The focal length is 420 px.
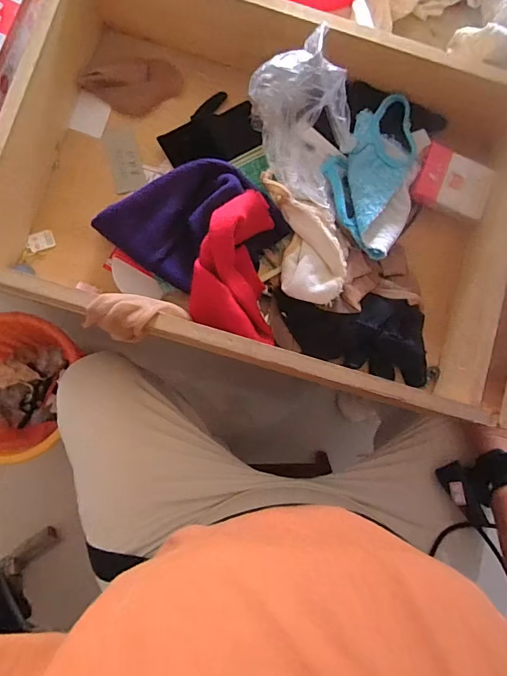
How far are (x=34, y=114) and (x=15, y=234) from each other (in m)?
0.123

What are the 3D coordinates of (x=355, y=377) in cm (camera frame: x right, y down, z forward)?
(9.3, 3.6, 38.1)

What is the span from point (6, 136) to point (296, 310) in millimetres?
331

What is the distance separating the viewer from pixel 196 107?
0.503m

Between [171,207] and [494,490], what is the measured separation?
1.496ft

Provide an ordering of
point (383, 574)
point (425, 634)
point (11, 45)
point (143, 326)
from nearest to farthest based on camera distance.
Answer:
point (425, 634), point (383, 574), point (143, 326), point (11, 45)

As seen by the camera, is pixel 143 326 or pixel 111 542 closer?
pixel 143 326

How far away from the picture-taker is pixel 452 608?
0.247 meters

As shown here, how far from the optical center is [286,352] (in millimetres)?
387

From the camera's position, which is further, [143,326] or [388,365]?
[388,365]

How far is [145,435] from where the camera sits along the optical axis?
0.478m

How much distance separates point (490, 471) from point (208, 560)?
1.109 ft

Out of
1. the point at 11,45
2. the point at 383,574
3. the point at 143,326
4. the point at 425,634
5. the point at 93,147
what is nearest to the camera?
the point at 425,634

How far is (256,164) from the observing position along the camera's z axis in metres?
0.466

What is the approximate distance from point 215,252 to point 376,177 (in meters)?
0.210

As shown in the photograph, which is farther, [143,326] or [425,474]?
[425,474]

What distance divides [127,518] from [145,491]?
3.4 cm

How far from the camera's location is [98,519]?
465 millimetres

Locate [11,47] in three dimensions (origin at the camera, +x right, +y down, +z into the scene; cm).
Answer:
(-24.2, -29.0, 41.5)

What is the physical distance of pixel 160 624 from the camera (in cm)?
23.8

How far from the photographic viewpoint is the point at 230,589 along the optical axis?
0.847ft

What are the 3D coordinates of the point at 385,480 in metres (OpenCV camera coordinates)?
(0.171, 0.185, 0.541)

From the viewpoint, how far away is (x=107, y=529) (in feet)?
1.513
